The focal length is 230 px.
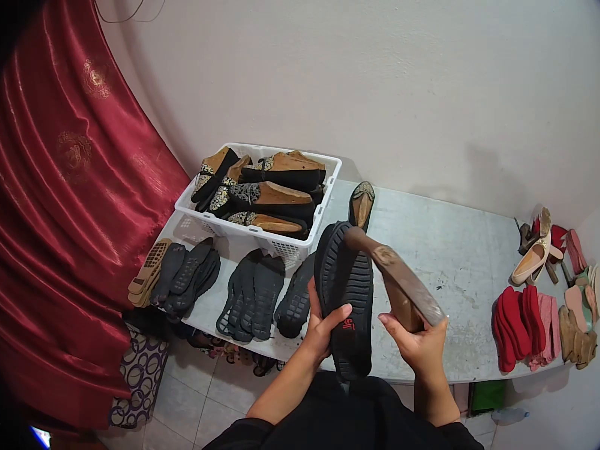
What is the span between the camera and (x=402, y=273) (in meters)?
0.18

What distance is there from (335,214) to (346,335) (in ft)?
1.78

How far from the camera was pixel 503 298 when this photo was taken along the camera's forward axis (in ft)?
1.60

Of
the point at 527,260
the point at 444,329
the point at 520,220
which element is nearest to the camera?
the point at 444,329

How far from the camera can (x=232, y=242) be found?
751 mm

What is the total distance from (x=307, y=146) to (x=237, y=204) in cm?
34.4

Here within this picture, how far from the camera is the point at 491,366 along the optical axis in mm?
413

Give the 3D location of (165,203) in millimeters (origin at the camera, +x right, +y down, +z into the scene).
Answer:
(-600, -93, 902)

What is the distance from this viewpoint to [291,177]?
64.3cm

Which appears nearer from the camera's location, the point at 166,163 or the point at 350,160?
the point at 350,160

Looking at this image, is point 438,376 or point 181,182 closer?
point 438,376

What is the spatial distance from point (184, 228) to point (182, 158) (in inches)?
15.84

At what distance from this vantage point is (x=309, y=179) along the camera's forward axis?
0.64m

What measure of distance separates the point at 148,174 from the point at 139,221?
0.652 ft

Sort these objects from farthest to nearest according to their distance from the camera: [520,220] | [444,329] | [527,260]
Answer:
[520,220], [527,260], [444,329]

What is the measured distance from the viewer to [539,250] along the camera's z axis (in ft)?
1.65

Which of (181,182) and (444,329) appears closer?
(444,329)

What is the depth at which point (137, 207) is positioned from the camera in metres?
0.78

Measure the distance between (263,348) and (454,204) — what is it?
87.0 cm

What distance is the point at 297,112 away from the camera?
0.72 m

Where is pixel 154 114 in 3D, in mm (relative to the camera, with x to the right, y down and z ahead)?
(-672, -484, 798)

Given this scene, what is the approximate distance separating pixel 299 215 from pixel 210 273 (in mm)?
336

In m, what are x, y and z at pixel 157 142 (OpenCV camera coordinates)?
(-0.653, -0.362, 0.852)
